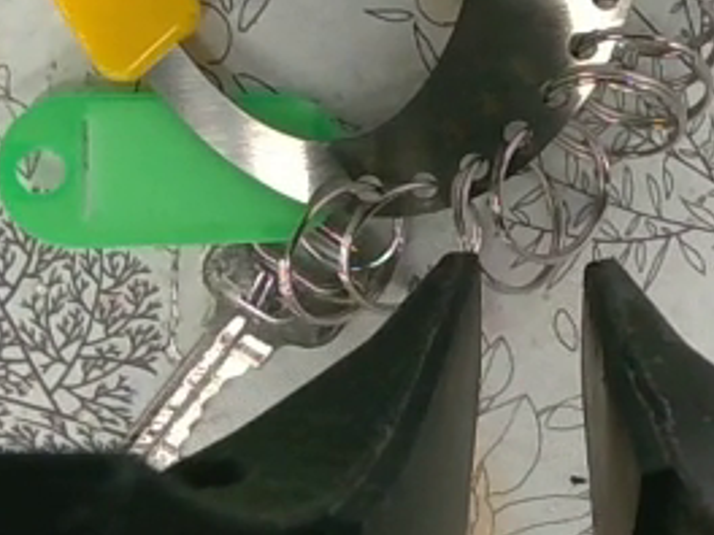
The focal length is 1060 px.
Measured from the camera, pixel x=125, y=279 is 17.0 centimetres away.
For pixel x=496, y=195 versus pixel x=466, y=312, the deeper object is pixel x=496, y=195.
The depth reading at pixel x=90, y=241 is 15.8 centimetres.
